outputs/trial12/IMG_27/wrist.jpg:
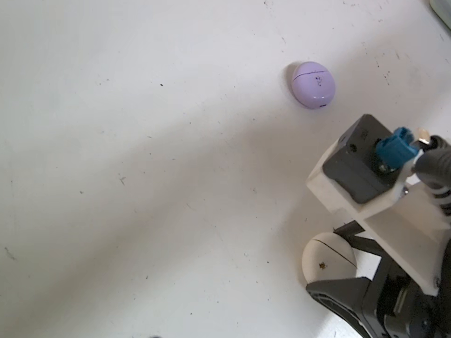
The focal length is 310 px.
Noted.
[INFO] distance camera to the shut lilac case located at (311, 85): 32cm
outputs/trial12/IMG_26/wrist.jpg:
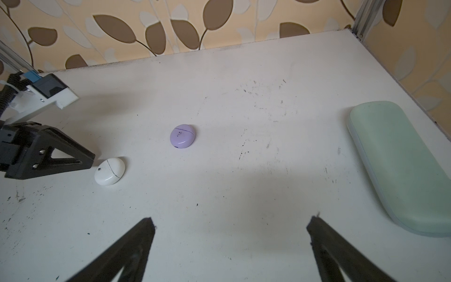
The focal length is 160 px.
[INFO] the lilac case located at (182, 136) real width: 5cm
